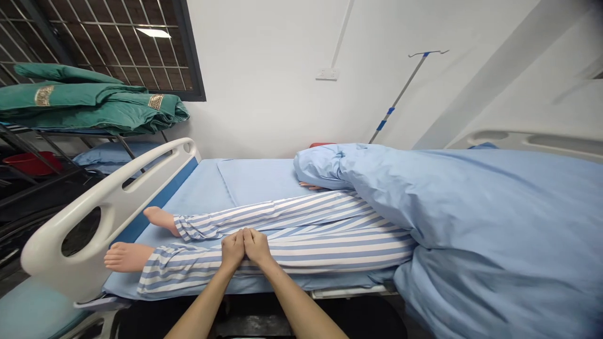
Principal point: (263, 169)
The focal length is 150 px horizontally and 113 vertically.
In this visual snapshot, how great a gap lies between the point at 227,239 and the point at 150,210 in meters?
0.276

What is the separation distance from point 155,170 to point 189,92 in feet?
3.370

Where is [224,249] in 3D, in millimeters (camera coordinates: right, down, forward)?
(-101, 272, 375)

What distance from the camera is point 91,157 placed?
1247 millimetres

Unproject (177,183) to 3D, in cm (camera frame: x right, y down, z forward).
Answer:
(-45.7, 9.8, 77.5)

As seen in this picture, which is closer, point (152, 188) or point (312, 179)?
point (152, 188)

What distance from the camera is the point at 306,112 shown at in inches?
53.22

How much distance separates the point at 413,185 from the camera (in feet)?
1.272

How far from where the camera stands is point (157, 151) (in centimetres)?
62.8

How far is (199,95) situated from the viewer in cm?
119.0

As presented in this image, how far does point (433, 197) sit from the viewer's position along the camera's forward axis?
346mm

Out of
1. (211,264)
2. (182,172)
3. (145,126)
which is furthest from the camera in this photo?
(145,126)

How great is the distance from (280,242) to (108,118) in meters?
1.104

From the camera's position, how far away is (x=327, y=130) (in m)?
1.459

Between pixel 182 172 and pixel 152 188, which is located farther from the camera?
pixel 182 172

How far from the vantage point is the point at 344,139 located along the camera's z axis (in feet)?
4.715

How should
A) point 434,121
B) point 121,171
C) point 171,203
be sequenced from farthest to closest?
point 434,121 → point 171,203 → point 121,171

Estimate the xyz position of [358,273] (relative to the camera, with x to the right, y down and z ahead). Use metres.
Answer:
(0.291, 0.423, 0.447)

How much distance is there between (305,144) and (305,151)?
80.1 centimetres

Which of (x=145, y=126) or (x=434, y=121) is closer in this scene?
(x=145, y=126)

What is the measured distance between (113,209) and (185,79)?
4.645ft

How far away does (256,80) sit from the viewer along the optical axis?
1.133 meters

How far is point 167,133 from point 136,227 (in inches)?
44.22
